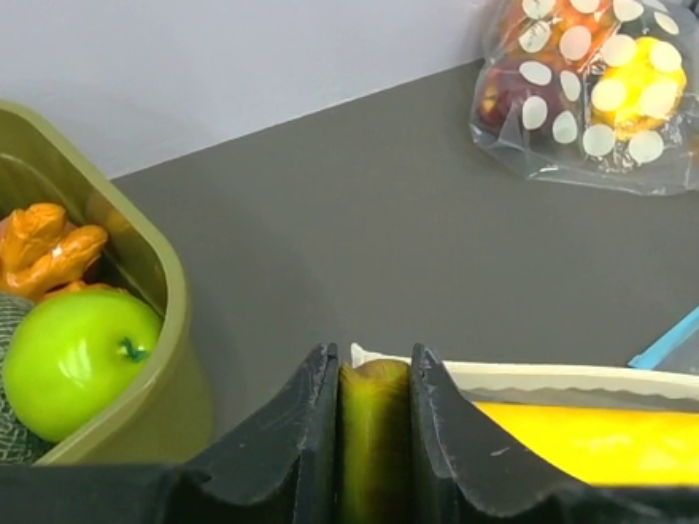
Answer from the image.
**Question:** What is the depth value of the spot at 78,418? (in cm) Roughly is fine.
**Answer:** 28cm

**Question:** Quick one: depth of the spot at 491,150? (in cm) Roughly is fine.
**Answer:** 55cm

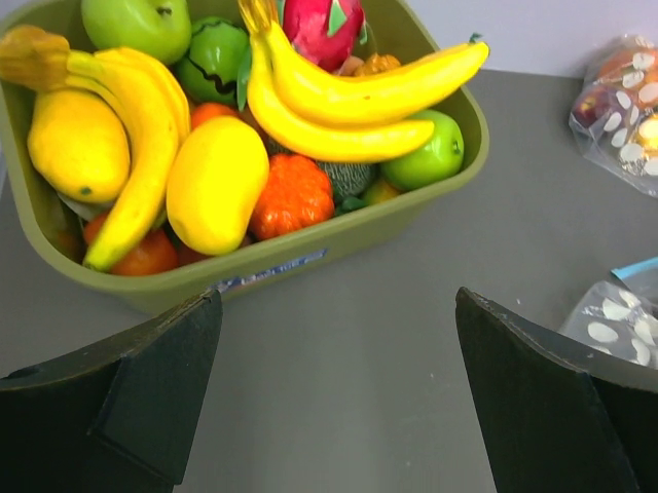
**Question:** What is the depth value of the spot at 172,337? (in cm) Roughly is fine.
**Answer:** 11cm

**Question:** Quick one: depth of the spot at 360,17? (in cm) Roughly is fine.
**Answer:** 38cm

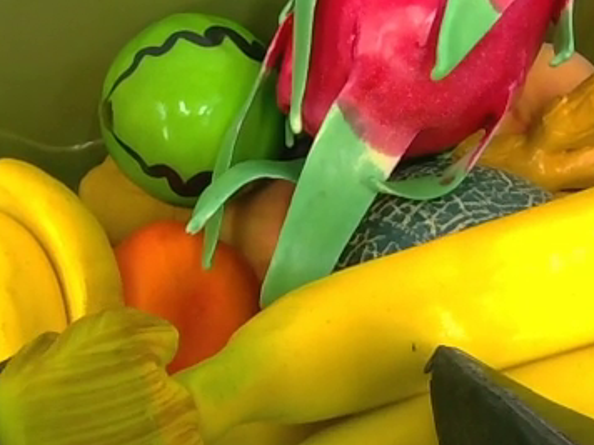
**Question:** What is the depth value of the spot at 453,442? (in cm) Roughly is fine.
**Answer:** 13cm

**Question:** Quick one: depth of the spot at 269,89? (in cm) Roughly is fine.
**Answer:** 26cm

